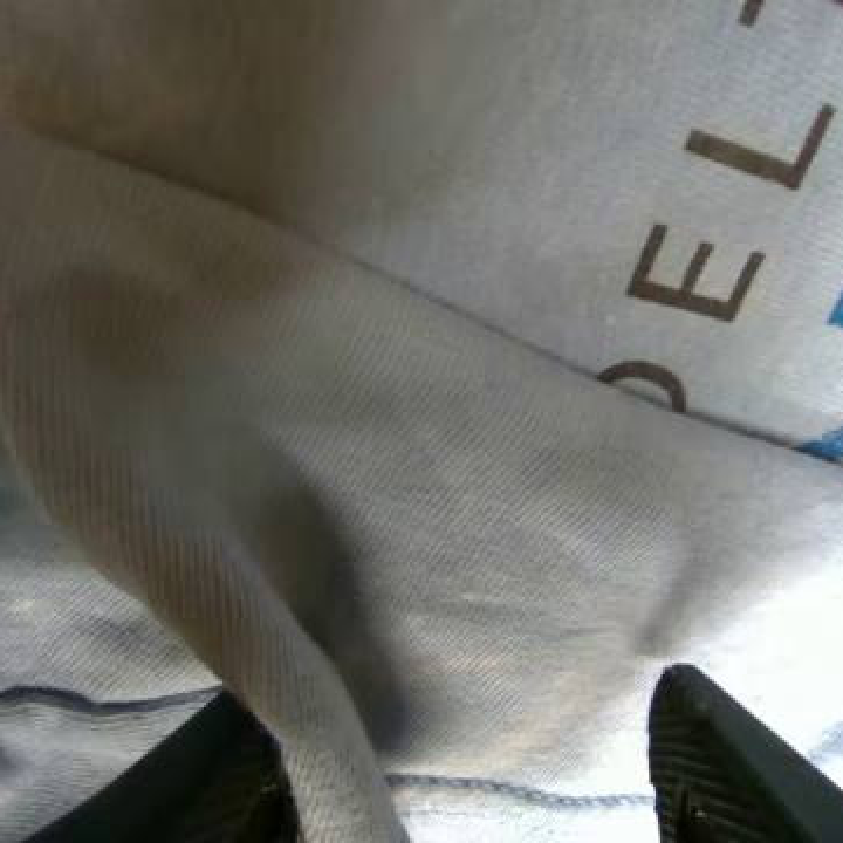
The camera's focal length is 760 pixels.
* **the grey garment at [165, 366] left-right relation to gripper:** Left
